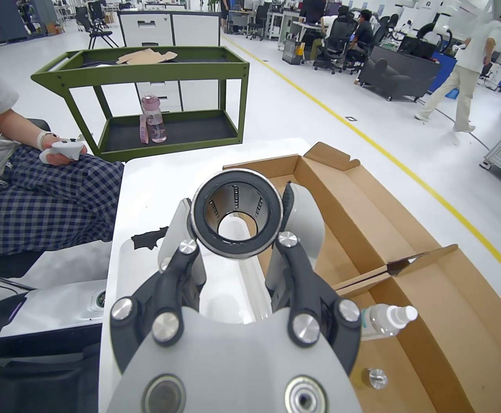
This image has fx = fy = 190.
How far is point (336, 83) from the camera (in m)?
3.381
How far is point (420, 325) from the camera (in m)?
0.251
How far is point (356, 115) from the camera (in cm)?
244.2
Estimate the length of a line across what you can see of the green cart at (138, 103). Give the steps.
Physical size ~ 65.9 cm
Opposite edges: (68, 108), (246, 96)
Size in pixels = sqrt((246 - 68)**2 + (108 - 96)**2) = 178 px
